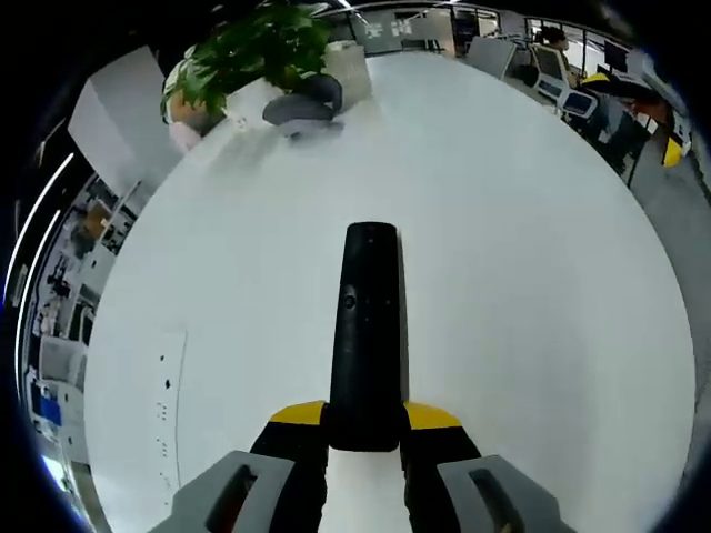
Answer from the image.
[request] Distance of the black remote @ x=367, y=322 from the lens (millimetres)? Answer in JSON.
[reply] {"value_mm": 127}
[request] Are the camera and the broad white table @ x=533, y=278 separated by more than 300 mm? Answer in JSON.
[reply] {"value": false}
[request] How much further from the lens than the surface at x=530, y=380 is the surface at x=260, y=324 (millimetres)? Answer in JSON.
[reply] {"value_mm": 59}
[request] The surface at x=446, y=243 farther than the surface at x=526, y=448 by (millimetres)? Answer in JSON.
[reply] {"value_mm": 78}
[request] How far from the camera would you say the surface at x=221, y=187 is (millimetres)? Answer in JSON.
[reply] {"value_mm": 312}
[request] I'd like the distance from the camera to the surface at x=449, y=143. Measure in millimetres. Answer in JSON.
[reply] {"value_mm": 237}
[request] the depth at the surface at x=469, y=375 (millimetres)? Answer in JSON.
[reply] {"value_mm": 128}
